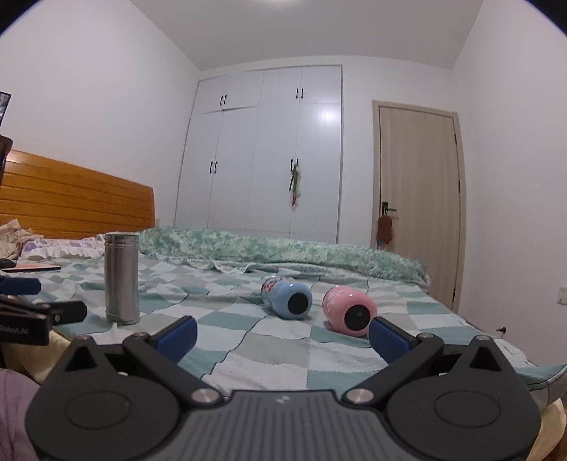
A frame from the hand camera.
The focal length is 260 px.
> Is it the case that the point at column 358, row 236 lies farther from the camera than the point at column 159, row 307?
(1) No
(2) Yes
2
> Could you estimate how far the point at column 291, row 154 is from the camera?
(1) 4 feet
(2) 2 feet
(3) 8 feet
3
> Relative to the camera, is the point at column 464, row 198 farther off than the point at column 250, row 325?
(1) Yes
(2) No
1
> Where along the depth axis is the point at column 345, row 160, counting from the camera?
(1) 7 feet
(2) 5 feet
1
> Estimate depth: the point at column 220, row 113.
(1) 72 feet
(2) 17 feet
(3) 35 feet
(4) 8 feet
4
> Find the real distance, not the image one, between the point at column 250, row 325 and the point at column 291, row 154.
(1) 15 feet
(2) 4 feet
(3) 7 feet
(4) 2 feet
3
